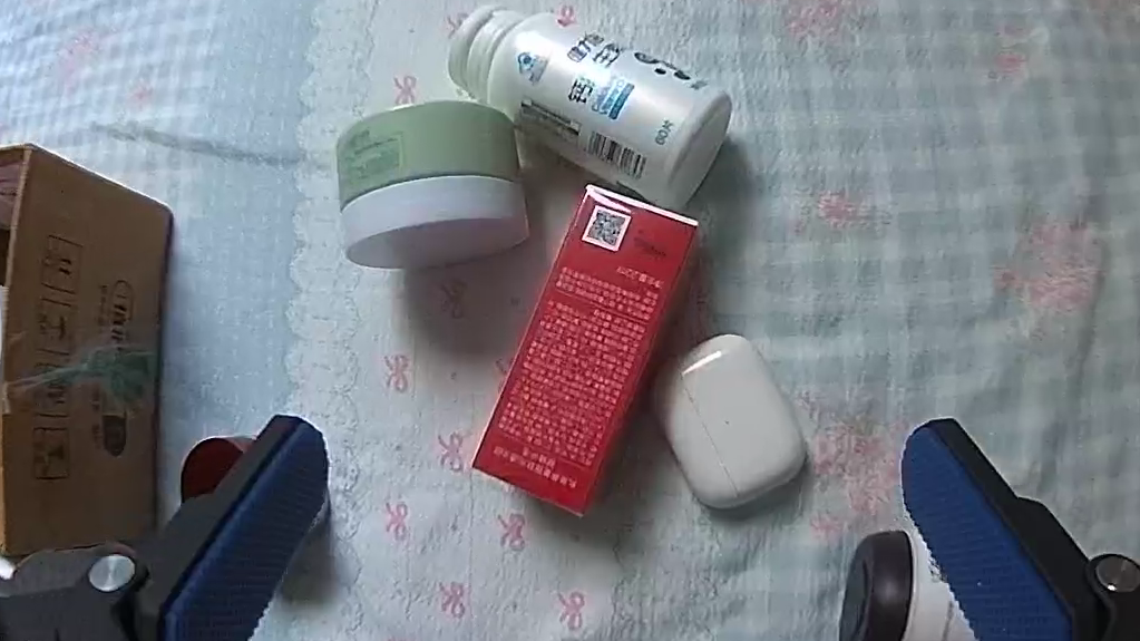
If this image were displayed mirrored, would the part of the box near (60, 467) show up on the right or left half? Right
Which side of the white lid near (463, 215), left or right from the camera's view, can a gripper come in from sideways with no risk of bumping the white bottle near (636, 119)? Left
If this photo were rotated a quarter turn counterclockwise, would the white lid end up below or above the white bottle near (636, 119)? Below
If the image were mirrored left to right before planning, on which side, left or right, would the box near (60, 467) appear? Right
